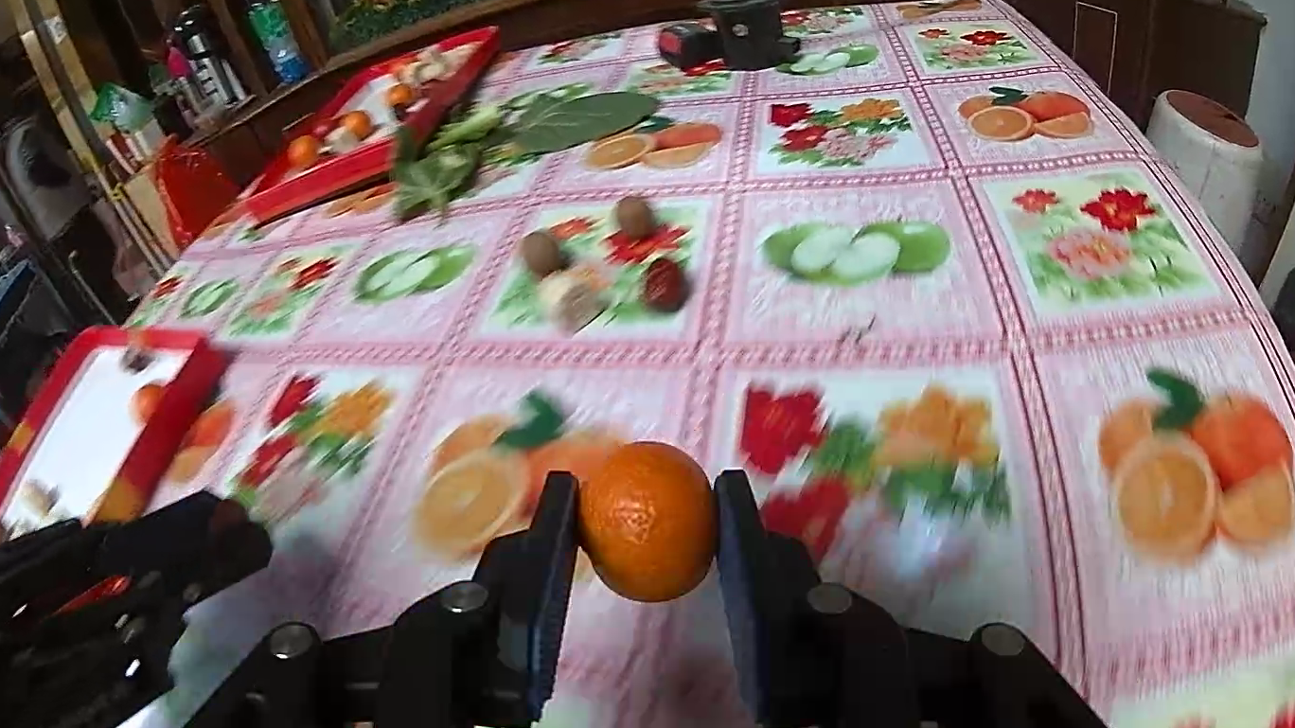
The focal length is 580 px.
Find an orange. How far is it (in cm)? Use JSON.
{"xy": [646, 506], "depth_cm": 10.4}
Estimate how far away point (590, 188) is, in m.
0.336
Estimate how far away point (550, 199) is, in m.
0.337
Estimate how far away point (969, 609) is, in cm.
13.2
